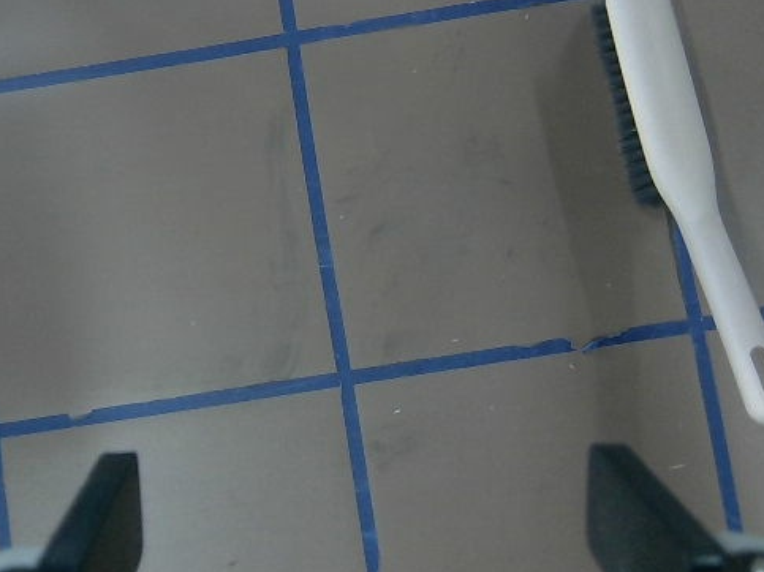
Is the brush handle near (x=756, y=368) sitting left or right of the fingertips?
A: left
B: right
B
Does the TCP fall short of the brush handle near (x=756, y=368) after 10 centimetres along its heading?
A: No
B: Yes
B
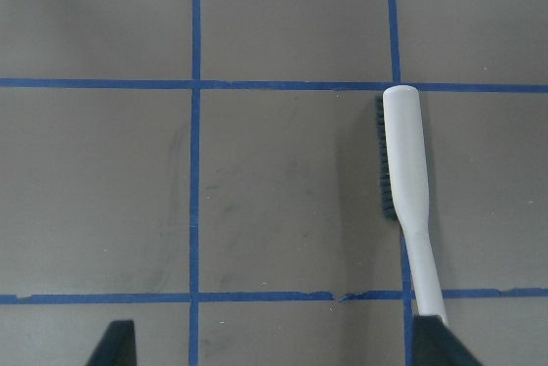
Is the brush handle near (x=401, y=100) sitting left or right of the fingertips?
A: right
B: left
A
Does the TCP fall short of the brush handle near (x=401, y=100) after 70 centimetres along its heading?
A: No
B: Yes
A
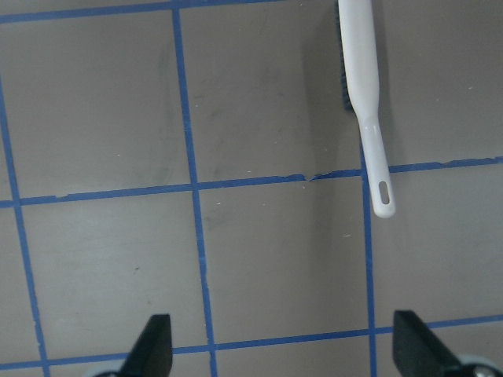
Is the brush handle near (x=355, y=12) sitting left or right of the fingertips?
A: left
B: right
B
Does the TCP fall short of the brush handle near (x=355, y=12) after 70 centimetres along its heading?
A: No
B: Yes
A
